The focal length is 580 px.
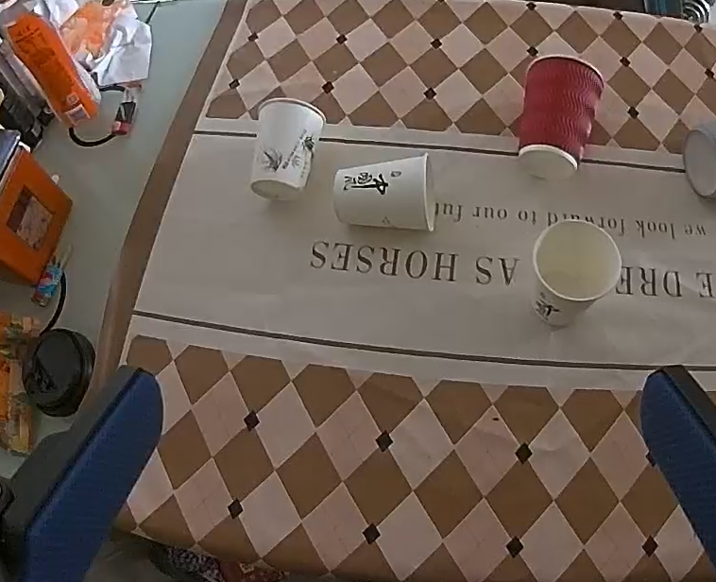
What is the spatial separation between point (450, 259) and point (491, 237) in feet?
0.157

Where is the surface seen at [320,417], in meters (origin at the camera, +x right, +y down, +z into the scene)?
(-0.034, 0.114, 0.512)

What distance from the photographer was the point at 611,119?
59.5 centimetres

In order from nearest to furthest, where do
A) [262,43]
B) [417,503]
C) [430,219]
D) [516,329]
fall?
[417,503], [516,329], [430,219], [262,43]

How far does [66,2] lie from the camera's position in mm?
678

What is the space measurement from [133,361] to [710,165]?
2.021 feet

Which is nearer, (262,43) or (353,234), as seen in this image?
(353,234)

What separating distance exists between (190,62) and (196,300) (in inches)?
13.32

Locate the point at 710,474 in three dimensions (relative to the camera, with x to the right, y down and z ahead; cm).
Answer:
(5.8, 3.3, 8.1)

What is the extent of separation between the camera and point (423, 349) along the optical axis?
1.724 ft

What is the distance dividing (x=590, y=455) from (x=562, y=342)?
4.30 inches

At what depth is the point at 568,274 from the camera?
0.469 meters

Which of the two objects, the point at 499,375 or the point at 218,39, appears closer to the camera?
the point at 499,375

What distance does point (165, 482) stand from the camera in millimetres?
501

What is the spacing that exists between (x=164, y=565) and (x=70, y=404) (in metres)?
0.382

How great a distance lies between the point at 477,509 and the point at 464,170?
1.114ft

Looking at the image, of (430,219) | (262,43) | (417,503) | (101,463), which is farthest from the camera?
(262,43)

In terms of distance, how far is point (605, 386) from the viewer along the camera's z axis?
491 millimetres

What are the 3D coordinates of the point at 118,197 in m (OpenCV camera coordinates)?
(-0.280, -0.100, 0.629)

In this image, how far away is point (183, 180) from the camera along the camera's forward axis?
24.61 inches

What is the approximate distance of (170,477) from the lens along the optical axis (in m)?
0.503

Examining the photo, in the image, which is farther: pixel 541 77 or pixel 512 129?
pixel 512 129

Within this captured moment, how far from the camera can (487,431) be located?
0.490 metres
